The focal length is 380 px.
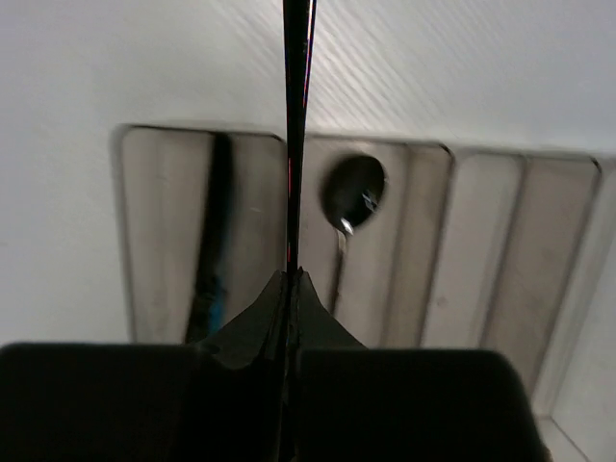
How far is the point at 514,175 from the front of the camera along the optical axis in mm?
247

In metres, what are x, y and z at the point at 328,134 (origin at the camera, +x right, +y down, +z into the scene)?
(0.012, -0.063, 0.230)

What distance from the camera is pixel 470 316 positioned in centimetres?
28.1

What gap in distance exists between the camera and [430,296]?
27.4 centimetres

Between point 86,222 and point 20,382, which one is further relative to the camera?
point 86,222

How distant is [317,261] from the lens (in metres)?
0.258

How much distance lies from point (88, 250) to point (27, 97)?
9.5 centimetres

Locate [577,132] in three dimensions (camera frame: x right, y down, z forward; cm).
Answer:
(17.4, -6.8, 24.1)

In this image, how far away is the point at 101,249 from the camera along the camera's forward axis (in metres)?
0.245

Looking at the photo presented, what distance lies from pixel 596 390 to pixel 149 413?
39.9 centimetres

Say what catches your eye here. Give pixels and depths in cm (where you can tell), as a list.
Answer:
- tray (487, 250): 26.4 cm
- black spoon (354, 187): 22.9 cm
- dark utensil (296, 115)

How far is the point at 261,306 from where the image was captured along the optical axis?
0.104 metres

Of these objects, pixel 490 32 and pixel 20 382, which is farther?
pixel 490 32

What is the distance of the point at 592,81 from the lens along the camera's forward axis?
230 millimetres

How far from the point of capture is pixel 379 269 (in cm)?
26.3

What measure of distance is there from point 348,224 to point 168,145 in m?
0.120

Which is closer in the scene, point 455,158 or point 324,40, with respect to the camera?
point 324,40

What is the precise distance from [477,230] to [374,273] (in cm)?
7.7
